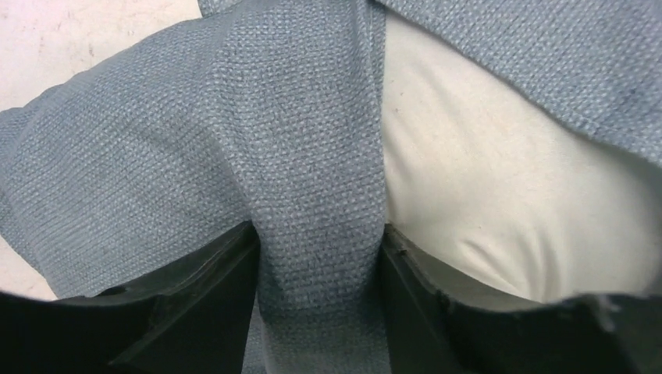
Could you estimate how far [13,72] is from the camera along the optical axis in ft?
0.834

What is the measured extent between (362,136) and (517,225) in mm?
67

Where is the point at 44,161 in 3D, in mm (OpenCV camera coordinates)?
(-148, -15, 171)

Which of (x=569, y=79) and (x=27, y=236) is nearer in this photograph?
(x=569, y=79)

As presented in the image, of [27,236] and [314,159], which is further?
[27,236]

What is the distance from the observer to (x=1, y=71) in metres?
0.253

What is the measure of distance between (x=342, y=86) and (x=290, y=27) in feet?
0.119

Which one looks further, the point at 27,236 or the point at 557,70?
the point at 27,236

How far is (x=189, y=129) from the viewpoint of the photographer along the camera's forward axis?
13.9cm

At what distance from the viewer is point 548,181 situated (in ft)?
0.416

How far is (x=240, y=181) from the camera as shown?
0.410ft

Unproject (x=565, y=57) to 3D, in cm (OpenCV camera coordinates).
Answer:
(8.8, -5.1, 12.6)

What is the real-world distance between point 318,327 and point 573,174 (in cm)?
11.3

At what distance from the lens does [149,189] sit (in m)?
0.153

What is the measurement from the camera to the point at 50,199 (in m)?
0.172

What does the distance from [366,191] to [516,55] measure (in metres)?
0.078

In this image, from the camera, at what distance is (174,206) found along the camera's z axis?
0.151 meters

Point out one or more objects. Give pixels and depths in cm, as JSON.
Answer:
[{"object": "pillowcase", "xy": [313, 155], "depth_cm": 12.3}, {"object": "pillow", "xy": [484, 202], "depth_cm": 12.8}]
